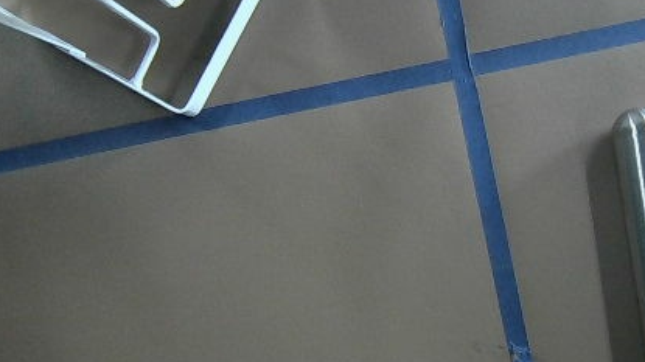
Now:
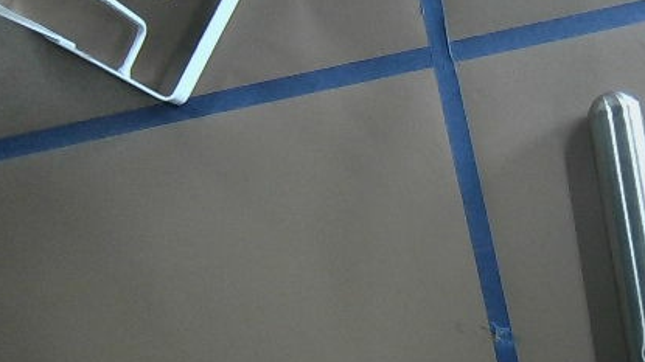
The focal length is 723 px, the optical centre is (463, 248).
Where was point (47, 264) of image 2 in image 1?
[56, 279]
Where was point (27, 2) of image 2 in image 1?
[36, 10]
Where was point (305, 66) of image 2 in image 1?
[321, 78]
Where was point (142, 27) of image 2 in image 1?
[154, 37]
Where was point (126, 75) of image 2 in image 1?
[138, 86]
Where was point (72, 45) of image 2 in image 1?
[82, 55]
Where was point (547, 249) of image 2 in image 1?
[567, 268]
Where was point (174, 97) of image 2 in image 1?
[187, 109]
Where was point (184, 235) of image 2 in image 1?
[196, 250]
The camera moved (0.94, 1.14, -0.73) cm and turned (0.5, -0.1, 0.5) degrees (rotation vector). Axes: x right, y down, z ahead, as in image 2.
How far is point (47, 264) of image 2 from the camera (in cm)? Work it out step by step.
Match in image 1: (56, 279)
Lens distortion: small
With the camera's turn undone = (56, 279) rotated by (-0.5, 0.1, -0.5) degrees = (58, 289)
Parallax in y = 289 - 264 = 25 px
Pixels from centre = 289 - 248 = 41 px
Depth = (focal length · move down - pixels from centre · move ahead) / parallax = (723 · 1.14 - 41 · (-0.73)) / 25 = (824.22 - (-29.93)) / 25 = 854.15 / 25 = 34.2 cm
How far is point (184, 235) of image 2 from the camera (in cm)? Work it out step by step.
Match in image 1: (196, 250)
Lens distortion: small
With the camera's turn undone = (196, 250) rotated by (-0.5, 0.1, -0.5) degrees = (197, 259)
Parallax in y = 259 - 235 = 24 px
Pixels from centre = 259 - 248 = 11 px
Depth = (focal length · move down - pixels from centre · move ahead) / parallax = (723 · 1.14 - 11 · (-0.73)) / 24 = (824.22 - (-8.03)) / 24 = 832.25 / 24 = 34.7 cm
